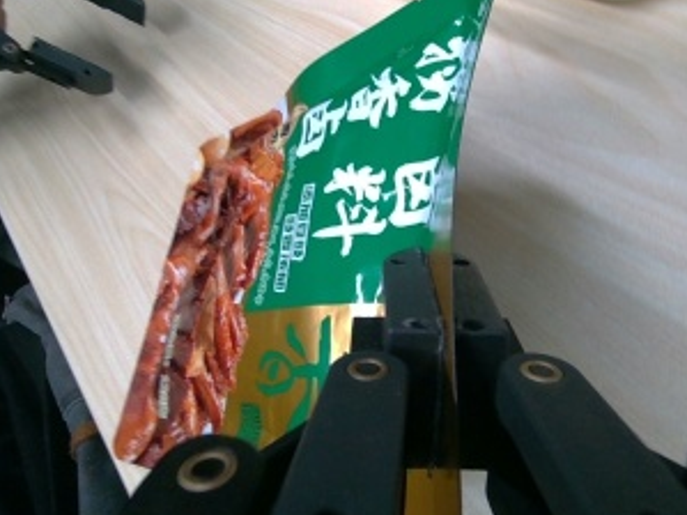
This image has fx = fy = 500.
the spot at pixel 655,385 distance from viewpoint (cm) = 14.4
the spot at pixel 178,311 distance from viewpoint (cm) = 23.2
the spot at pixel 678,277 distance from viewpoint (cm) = 15.1
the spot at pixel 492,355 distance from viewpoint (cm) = 7.6
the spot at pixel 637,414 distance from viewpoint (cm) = 14.4
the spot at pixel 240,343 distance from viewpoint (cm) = 20.0
